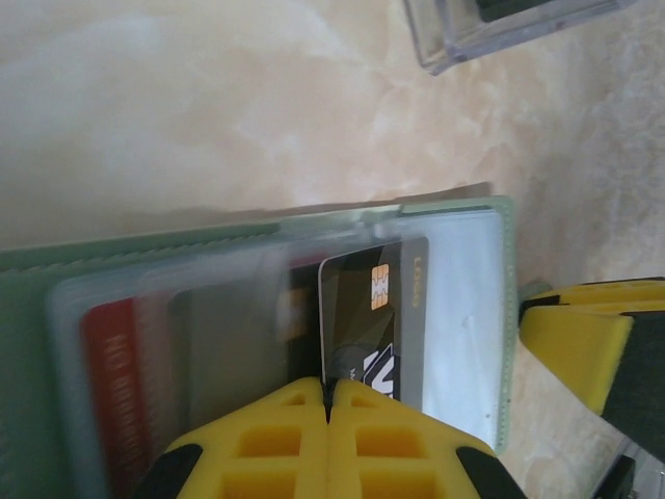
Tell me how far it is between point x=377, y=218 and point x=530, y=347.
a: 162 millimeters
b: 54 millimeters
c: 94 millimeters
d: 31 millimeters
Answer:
c: 94 millimeters
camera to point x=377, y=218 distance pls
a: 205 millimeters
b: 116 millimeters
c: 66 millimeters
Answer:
b: 116 millimeters
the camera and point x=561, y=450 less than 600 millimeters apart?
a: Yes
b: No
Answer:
a: Yes
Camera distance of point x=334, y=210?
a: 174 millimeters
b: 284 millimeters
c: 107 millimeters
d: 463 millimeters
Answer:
c: 107 millimeters
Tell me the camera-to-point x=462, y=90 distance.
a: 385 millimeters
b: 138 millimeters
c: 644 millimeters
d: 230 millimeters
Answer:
b: 138 millimeters
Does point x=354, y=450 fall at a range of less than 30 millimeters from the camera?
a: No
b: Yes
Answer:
a: No
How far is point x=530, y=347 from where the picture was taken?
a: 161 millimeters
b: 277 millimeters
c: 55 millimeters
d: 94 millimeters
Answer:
a: 161 millimeters
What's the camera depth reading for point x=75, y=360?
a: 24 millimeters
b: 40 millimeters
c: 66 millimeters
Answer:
c: 66 millimeters
